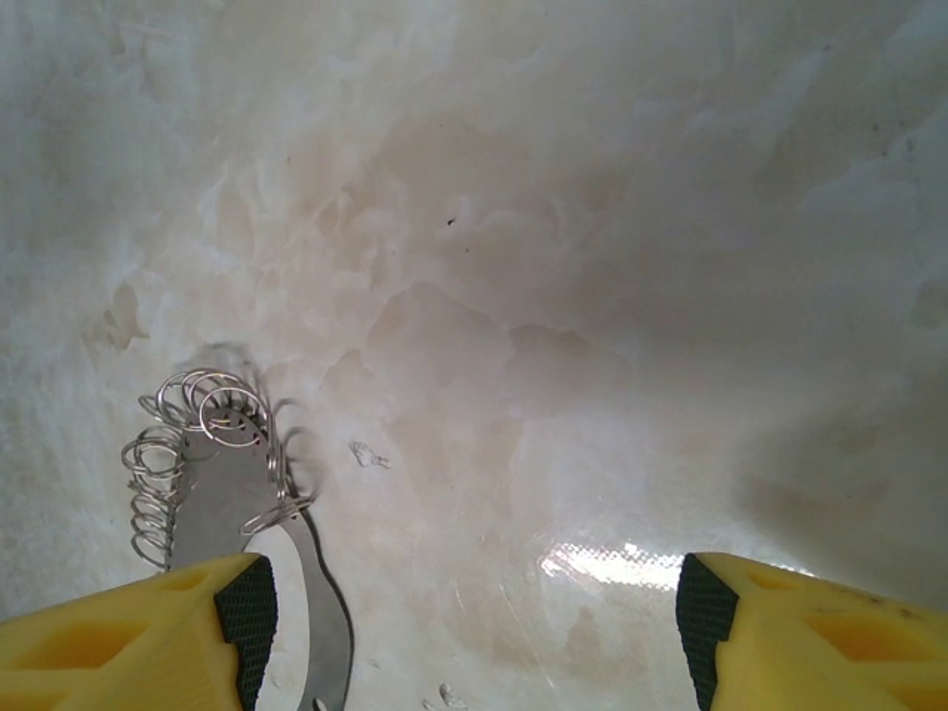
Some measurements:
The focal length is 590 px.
Is the small scuff at pixel (366, 458) leftwards compared to the claw?
yes
By how much should the gripper move forward to bring its tips level with the small scuff at pixel (366, 458)? Tell me briefly.
Roughly 7.1 centimetres ahead of the tips.
